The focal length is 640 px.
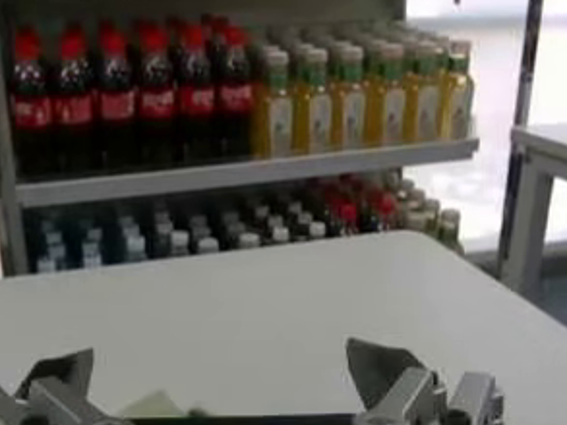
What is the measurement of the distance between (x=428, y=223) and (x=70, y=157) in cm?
70.9

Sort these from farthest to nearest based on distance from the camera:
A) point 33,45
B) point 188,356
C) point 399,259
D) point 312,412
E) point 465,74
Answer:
point 465,74 → point 33,45 → point 399,259 → point 188,356 → point 312,412

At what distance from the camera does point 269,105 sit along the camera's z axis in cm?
115.5

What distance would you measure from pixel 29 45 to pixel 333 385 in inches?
32.28

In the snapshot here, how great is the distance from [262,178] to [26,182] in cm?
41.6

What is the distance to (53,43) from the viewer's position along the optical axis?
50.47 inches

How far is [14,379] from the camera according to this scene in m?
0.421

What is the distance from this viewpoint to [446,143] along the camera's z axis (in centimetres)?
127.9

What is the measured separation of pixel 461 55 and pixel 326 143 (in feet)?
1.020

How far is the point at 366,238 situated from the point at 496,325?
188mm

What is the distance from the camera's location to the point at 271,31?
1.358 metres

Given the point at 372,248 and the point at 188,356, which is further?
the point at 372,248

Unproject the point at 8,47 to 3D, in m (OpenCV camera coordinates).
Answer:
(-0.447, -0.269, 0.999)

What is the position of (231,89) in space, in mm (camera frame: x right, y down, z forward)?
(-94, -215, 1126)

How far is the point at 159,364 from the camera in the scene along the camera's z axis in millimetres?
447

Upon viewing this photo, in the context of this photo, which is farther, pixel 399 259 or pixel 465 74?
pixel 465 74

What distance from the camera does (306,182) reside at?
1.421 m

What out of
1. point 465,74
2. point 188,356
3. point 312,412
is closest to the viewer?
point 312,412

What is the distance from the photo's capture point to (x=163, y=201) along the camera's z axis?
132.8 centimetres

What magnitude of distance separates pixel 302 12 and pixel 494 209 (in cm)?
94.1

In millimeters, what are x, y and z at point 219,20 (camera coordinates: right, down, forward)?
(-128, -376, 1253)

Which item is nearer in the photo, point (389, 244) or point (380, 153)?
point (389, 244)

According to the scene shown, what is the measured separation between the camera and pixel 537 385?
438 millimetres
